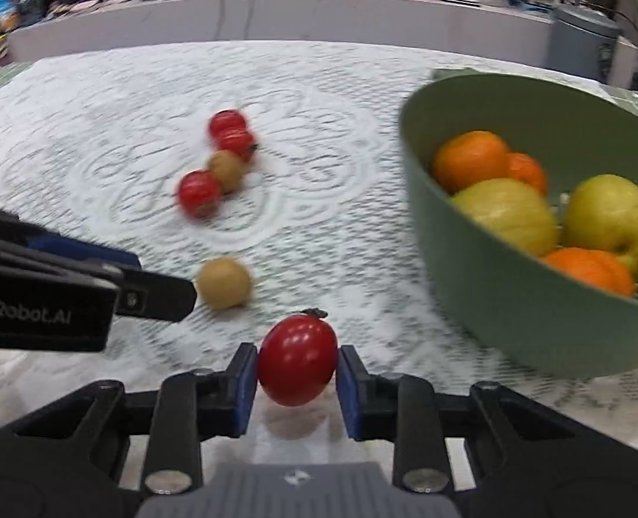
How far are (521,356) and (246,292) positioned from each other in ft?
0.426

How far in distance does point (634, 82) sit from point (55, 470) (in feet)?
6.751

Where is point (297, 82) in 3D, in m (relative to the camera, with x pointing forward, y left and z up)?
(0.436, 0.021, 0.185)

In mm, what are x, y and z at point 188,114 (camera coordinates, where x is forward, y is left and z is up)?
(383, 122, 136)

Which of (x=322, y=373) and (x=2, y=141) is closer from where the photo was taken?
(x=322, y=373)

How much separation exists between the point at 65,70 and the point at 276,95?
38.2 centimetres

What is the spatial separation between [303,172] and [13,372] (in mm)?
228

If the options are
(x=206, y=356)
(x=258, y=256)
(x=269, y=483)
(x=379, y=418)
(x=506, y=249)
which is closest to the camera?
(x=269, y=483)

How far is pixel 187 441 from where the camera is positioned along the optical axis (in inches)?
2.69

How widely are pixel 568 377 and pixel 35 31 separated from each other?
2253 mm

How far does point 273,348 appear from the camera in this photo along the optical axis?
13.9 cm

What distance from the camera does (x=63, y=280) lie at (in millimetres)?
93

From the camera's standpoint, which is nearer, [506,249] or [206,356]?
[506,249]

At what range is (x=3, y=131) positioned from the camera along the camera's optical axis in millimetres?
394

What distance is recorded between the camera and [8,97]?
0.480 m

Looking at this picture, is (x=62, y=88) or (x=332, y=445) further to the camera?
(x=62, y=88)

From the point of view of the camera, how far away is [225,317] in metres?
0.214

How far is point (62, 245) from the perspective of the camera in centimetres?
16.1

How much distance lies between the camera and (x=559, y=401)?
17.5 cm

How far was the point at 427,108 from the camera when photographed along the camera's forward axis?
0.735ft

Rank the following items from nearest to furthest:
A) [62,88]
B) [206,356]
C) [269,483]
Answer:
[269,483]
[206,356]
[62,88]

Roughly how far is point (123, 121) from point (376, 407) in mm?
382

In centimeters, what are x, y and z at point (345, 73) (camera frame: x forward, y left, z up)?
(45.6, -3.1, 20.5)
